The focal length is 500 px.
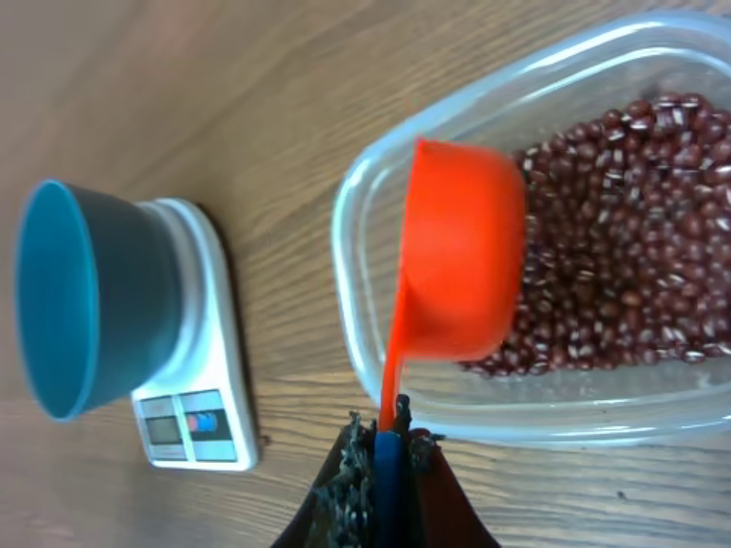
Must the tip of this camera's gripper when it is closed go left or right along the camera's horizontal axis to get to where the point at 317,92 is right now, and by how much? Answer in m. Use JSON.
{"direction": "left", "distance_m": 0.037}

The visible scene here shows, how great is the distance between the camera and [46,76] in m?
0.613

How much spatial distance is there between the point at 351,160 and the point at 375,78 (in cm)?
5.0

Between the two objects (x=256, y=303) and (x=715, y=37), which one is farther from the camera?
(x=256, y=303)

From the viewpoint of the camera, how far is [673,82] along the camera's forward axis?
0.147 metres

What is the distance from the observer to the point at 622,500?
20.0 centimetres

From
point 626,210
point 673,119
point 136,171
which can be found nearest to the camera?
point 673,119

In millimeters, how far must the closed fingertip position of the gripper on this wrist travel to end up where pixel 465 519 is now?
37

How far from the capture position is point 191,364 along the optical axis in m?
0.390

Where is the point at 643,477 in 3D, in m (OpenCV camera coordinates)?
(0.114, 0.084, 0.194)

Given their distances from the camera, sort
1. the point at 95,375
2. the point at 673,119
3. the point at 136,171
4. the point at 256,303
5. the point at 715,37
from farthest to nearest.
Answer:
the point at 136,171
the point at 256,303
the point at 95,375
the point at 673,119
the point at 715,37

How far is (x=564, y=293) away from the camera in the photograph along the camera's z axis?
0.633ft

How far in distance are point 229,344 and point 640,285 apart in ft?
0.929

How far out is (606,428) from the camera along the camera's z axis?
138 millimetres

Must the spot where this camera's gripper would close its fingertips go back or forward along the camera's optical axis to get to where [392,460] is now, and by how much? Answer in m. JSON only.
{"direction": "back", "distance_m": 0.018}

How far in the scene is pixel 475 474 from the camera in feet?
0.814

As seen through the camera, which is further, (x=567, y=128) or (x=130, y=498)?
(x=130, y=498)

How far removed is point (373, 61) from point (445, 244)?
20.6cm

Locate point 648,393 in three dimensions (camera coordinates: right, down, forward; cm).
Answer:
(10.3, 4.4, 17.2)

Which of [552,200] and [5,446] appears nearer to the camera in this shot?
[552,200]

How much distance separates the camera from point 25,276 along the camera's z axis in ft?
1.363

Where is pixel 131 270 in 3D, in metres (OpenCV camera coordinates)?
(-0.148, -0.002, 0.325)

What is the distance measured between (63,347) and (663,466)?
1.421 ft

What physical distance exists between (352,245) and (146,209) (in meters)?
0.238

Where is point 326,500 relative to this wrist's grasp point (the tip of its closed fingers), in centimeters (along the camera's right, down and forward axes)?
(-1.2, -0.5, -3.1)

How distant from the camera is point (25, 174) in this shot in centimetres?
75.0
